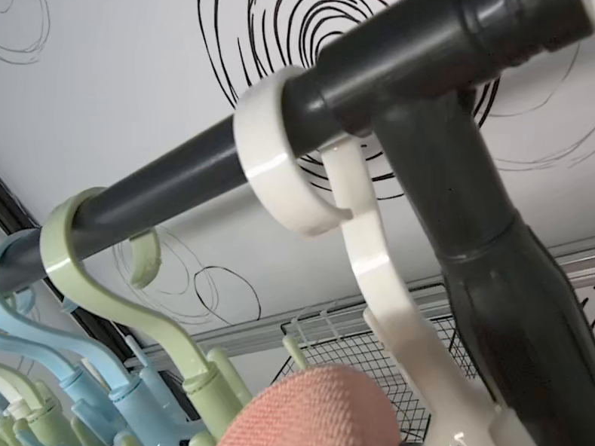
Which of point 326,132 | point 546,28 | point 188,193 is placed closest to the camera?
point 546,28

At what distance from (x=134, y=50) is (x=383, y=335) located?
0.560 m

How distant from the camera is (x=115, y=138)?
28.21 inches

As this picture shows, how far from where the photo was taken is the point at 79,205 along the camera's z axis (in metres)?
0.201

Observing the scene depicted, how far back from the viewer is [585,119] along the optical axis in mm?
393

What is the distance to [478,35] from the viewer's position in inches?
3.61

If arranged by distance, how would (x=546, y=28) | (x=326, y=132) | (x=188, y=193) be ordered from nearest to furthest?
(x=546, y=28) < (x=326, y=132) < (x=188, y=193)

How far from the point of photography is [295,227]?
0.433 ft

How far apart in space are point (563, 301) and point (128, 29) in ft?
1.917

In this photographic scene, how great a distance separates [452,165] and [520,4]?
3.6 centimetres

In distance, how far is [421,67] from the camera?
10.1 centimetres

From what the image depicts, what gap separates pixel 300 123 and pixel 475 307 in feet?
0.200

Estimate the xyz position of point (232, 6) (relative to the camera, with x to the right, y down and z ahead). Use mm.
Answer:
(-60, -204, 513)

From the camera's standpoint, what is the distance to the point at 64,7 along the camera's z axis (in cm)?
63.0

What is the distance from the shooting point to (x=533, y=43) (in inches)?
3.50

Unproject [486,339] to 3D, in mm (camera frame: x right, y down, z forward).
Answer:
(49, 28, 125)

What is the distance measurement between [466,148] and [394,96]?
0.066 feet

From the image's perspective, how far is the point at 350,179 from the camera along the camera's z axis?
13.6 centimetres

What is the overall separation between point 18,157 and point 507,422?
0.876m

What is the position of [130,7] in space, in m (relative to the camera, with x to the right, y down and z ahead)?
(-0.175, -0.222, 0.580)

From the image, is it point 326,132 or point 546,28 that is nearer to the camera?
point 546,28
